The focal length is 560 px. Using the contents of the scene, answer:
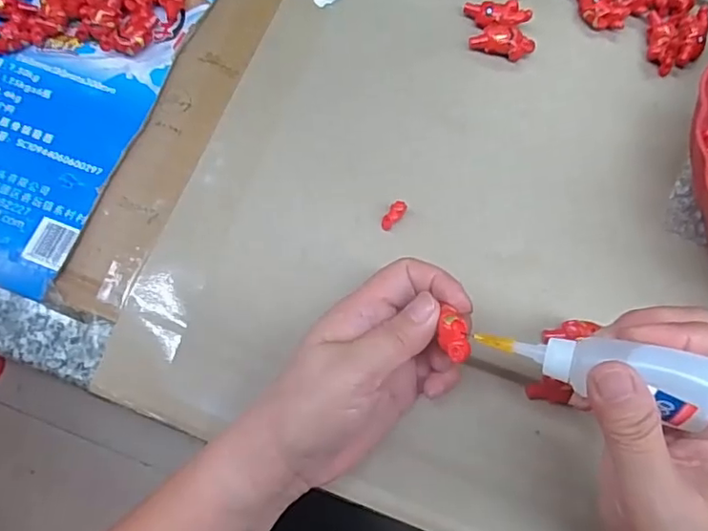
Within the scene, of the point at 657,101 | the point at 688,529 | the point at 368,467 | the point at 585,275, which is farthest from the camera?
the point at 657,101

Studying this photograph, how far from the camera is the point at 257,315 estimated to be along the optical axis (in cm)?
30.5

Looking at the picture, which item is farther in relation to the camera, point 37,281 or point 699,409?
point 37,281

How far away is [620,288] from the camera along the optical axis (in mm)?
319

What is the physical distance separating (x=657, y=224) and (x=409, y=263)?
167 millimetres

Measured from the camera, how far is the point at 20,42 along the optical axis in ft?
1.14

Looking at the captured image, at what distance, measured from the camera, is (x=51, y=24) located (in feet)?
1.15

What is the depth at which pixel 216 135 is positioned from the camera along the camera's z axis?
13.53 inches

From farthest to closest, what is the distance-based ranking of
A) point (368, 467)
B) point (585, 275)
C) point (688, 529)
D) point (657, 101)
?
point (657, 101), point (585, 275), point (368, 467), point (688, 529)

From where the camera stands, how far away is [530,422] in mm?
297

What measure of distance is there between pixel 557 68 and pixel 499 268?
5.74 inches

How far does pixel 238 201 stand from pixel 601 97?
242 millimetres

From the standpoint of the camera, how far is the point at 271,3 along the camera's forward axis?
37.5 centimetres

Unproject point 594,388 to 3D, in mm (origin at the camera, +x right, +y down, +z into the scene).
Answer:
(90, 46, 208)

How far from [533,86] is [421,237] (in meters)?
0.13

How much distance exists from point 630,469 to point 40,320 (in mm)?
302

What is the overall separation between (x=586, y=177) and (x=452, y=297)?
14.4cm

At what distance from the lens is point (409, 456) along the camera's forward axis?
0.29 metres

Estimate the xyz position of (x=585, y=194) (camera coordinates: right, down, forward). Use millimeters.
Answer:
(141, -43, 339)

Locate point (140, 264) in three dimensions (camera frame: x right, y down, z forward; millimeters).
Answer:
(-122, -1, 319)

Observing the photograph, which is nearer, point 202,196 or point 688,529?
point 688,529

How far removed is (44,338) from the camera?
31.3cm

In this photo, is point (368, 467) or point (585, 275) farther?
point (585, 275)
